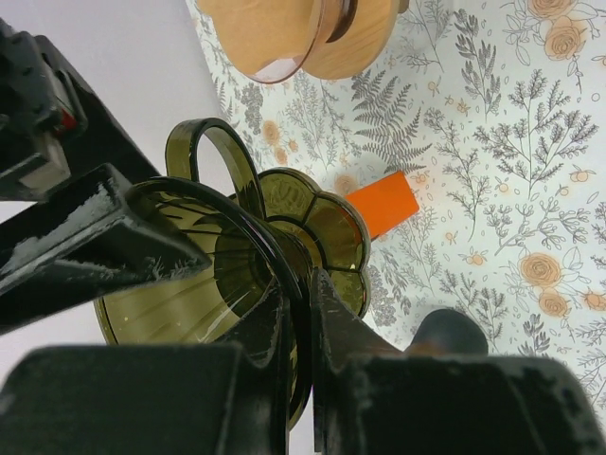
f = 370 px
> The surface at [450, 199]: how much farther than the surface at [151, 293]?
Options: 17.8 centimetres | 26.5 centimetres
26.5 centimetres
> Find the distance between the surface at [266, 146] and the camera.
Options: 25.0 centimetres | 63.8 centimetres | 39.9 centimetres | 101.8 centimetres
63.8 centimetres
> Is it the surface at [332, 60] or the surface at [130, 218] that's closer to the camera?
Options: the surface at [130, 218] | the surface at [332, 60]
the surface at [130, 218]
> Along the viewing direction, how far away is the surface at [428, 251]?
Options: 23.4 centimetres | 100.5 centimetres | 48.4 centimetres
48.4 centimetres
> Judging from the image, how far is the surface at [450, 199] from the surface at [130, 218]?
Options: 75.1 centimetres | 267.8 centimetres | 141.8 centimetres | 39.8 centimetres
39.8 centimetres
